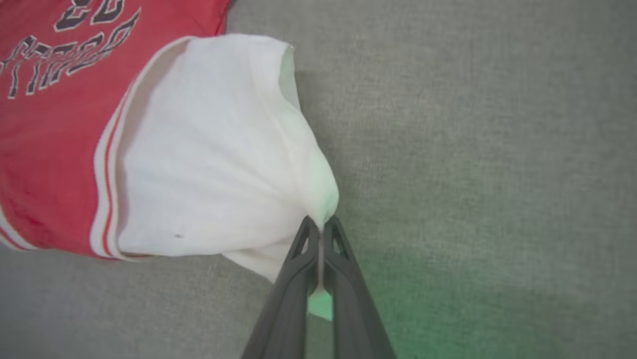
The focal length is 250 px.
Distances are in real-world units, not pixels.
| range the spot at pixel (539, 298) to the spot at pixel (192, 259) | 0.155 m |
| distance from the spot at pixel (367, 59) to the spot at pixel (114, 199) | 0.151 m |
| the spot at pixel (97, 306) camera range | 0.124 m |
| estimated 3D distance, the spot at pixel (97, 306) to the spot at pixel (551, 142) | 0.243 m |
